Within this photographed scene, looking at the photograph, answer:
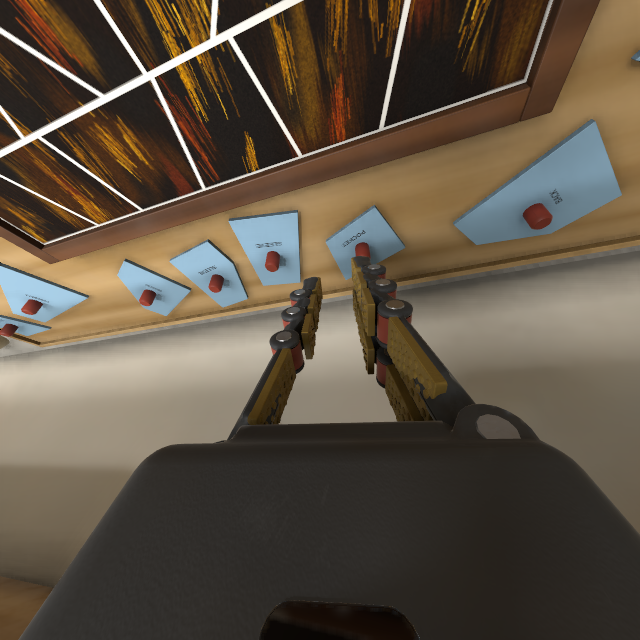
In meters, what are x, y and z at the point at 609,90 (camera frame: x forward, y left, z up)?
(0.125, -0.157, 0.124)

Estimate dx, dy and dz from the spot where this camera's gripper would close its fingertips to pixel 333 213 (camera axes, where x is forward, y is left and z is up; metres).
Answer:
(0.021, 0.001, 0.070)

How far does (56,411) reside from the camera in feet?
1.212

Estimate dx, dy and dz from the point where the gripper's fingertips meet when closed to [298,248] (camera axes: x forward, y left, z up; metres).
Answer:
(0.048, 0.033, 0.050)

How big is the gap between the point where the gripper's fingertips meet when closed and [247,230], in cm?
10.1

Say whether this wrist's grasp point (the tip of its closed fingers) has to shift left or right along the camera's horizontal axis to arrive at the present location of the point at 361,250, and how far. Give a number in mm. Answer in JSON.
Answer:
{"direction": "right", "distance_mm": 24}

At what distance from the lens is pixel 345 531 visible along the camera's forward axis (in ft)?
0.116

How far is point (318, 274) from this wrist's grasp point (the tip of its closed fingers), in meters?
0.091

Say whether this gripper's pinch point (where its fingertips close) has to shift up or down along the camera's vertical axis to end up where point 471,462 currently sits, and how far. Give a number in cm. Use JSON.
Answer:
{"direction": "down", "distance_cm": 4.3}

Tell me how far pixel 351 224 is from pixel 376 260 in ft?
0.164

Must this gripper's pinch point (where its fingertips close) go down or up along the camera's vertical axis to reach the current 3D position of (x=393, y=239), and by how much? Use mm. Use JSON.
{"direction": "up", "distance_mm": 55}

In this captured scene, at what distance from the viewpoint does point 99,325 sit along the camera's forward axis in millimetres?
353

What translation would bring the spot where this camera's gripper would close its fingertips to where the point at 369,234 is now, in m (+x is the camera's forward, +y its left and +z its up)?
(0.034, -0.031, 0.058)

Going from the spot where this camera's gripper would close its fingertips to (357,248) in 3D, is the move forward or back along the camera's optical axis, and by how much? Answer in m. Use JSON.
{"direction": "forward", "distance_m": 0.041}

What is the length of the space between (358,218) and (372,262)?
0.053 metres

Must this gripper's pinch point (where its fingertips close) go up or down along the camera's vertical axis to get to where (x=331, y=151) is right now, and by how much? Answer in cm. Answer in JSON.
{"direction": "up", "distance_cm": 8.3}

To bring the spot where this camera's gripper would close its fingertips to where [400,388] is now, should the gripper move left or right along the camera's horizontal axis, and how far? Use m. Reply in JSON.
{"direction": "right", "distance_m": 0.021}

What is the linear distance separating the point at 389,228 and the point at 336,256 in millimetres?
54

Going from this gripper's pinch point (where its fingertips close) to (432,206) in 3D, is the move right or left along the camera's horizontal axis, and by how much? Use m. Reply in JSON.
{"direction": "right", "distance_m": 0.077}

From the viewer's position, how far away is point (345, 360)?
10.67 inches
